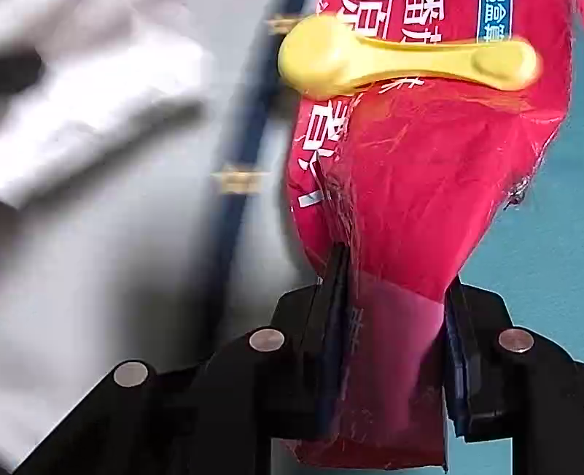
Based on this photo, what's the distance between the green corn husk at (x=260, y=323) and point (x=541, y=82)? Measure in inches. This image doesn't seem to have a green corn husk in it.
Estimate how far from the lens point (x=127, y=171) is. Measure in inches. 7.9 in
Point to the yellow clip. (x=404, y=64)
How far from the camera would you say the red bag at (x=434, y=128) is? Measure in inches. 4.3 in
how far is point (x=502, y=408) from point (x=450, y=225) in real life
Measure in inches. 1.7 in
